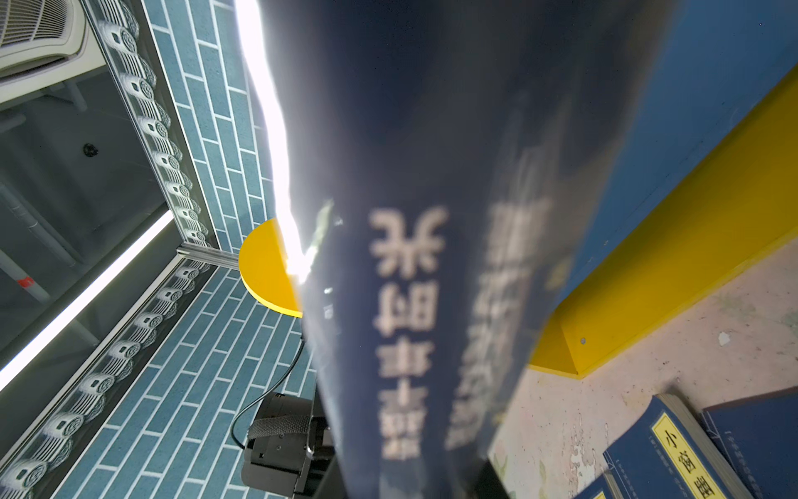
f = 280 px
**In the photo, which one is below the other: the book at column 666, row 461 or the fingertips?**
the book at column 666, row 461

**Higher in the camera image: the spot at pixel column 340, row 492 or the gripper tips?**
the gripper tips

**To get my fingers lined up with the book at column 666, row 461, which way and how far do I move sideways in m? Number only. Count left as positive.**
-0.267

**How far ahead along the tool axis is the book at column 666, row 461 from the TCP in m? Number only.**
0.105

